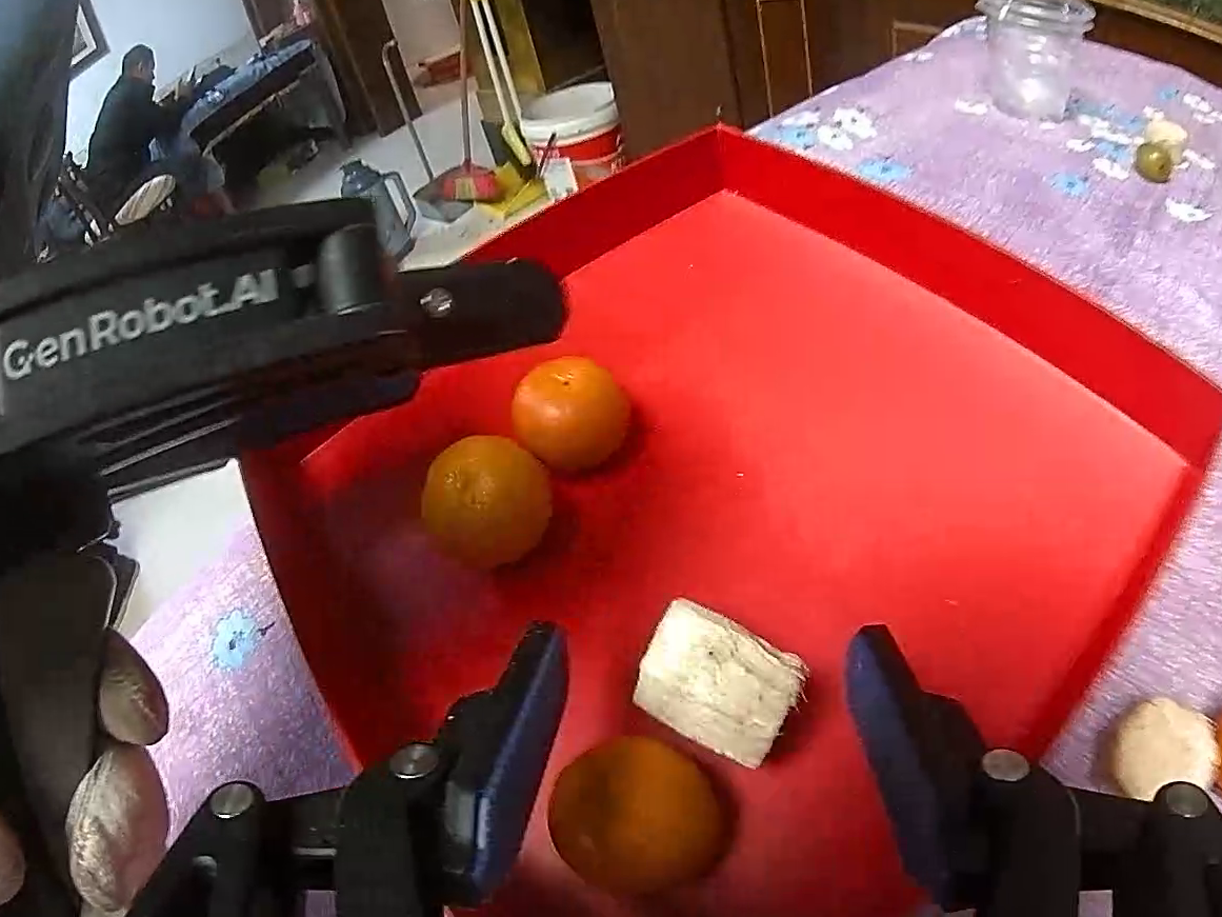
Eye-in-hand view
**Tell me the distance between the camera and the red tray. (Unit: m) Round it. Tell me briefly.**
0.21 m from the camera.

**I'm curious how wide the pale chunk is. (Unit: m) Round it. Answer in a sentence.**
I'd put it at 0.03 m.

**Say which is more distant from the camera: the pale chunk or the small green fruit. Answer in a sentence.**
That's the small green fruit.

